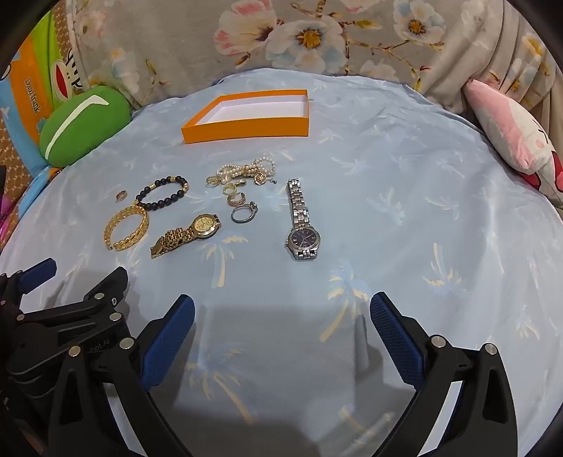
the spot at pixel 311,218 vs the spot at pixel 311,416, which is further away the spot at pixel 311,218
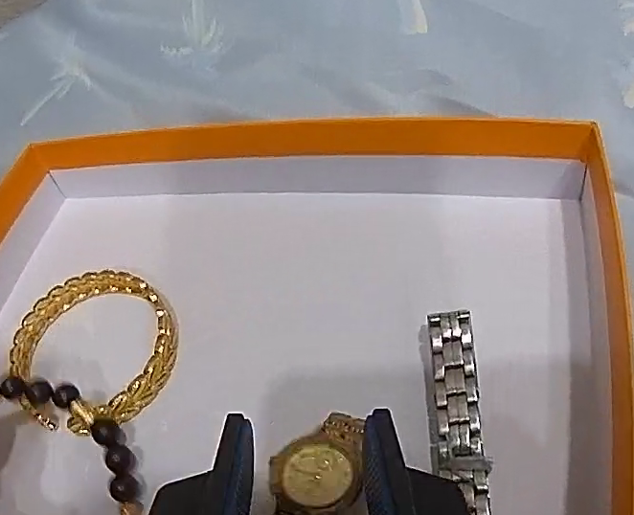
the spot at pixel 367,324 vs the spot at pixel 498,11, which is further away the spot at pixel 498,11
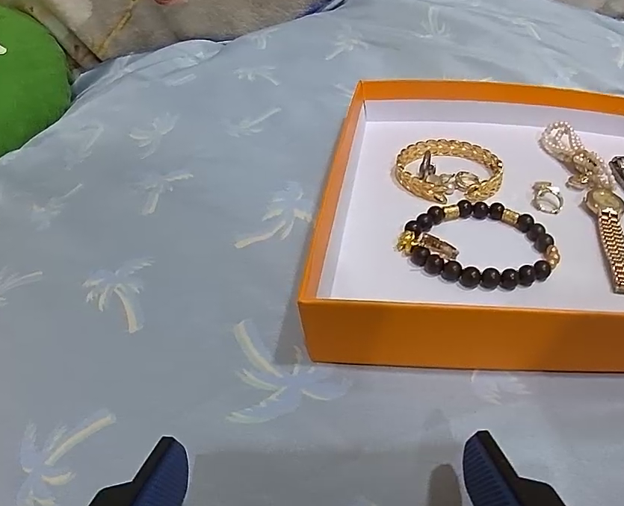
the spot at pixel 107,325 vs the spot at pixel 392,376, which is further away the spot at pixel 107,325
